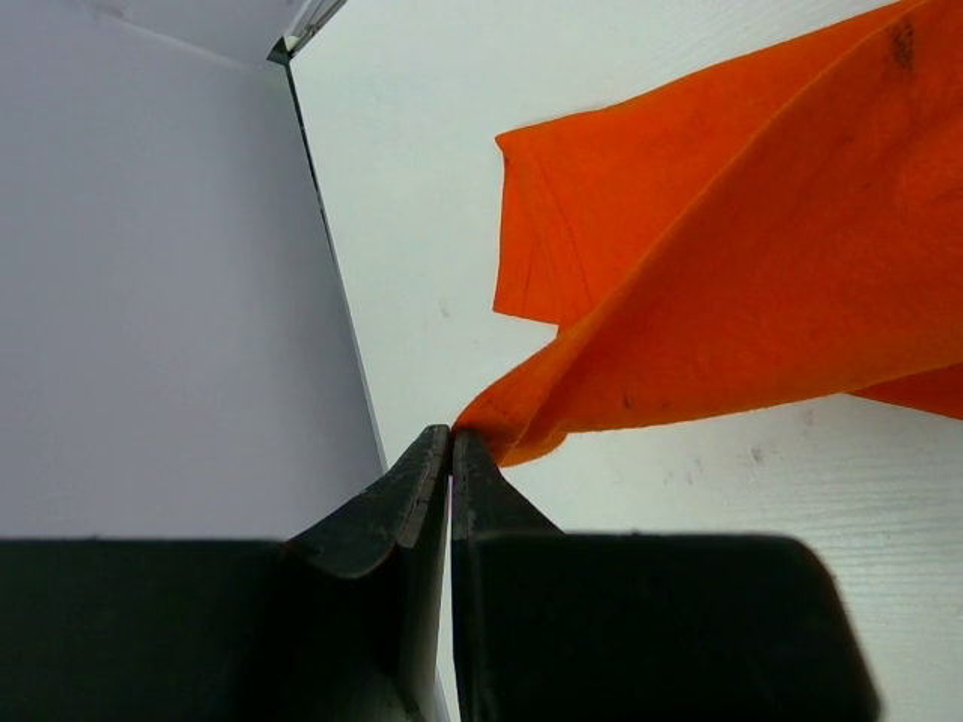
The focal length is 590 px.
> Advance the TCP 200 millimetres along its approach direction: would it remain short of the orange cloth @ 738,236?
no
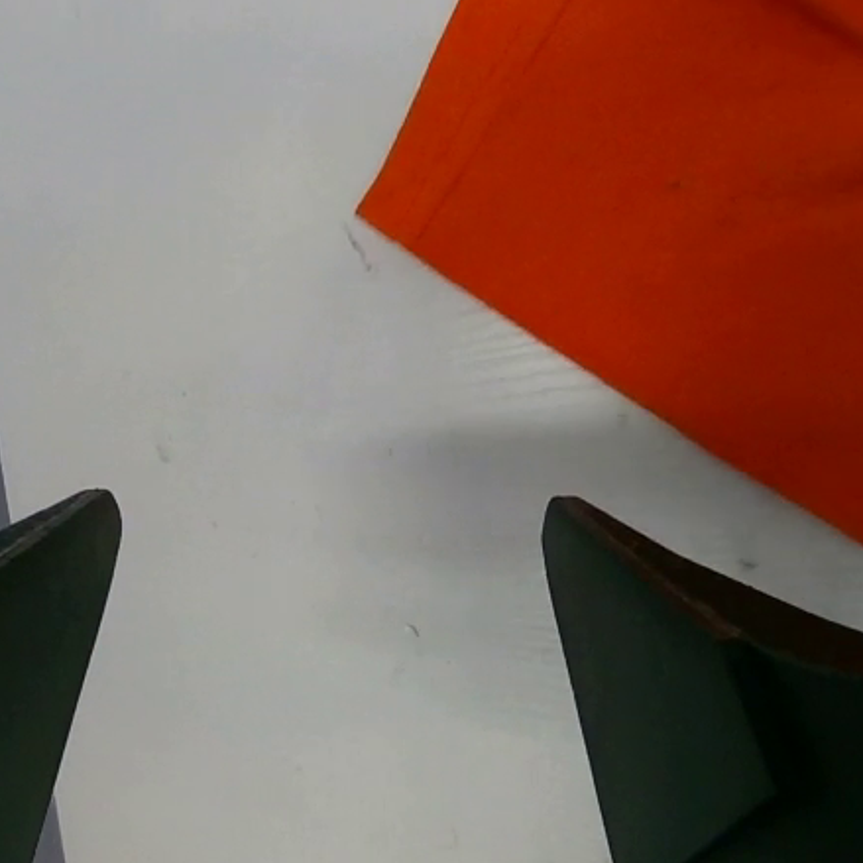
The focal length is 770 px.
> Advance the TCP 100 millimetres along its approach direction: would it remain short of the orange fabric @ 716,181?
no
